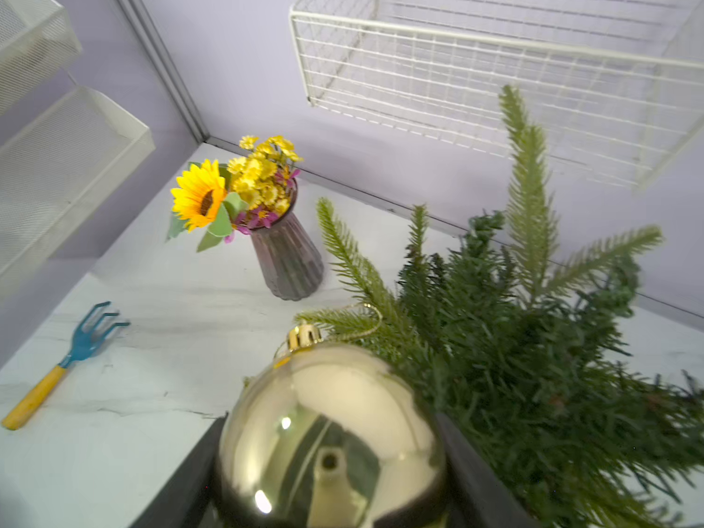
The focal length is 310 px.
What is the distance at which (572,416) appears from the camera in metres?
0.12

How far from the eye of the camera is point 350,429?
0.07 m

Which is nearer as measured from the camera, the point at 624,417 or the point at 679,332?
the point at 624,417

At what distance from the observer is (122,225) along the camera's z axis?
2.181ft

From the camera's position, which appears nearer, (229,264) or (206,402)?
(206,402)

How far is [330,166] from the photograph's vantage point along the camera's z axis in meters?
0.64

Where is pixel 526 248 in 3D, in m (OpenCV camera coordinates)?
(0.092, -0.008, 0.176)

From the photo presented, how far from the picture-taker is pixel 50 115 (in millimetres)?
459

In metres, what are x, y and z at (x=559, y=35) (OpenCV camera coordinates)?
(0.195, -0.202, 0.307)

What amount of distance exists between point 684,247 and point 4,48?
0.84 metres

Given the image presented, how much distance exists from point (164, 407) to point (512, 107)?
561 mm

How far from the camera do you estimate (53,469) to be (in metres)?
0.44

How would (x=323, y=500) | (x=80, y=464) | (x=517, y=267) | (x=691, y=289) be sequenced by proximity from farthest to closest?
(x=691, y=289)
(x=80, y=464)
(x=517, y=267)
(x=323, y=500)

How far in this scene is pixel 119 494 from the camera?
1.391 feet

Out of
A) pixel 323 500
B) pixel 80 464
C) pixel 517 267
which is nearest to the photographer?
pixel 323 500

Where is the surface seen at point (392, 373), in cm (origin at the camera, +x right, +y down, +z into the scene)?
(1.0, 2.6, 8.0)

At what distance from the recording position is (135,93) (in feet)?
1.94

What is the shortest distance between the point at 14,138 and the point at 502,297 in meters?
0.68

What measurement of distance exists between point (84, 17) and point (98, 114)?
0.15 meters

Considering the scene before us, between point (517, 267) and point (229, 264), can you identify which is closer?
point (517, 267)

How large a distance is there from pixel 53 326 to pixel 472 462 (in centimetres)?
75.1

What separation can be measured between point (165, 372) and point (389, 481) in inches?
21.59

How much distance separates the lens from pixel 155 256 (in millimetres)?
597
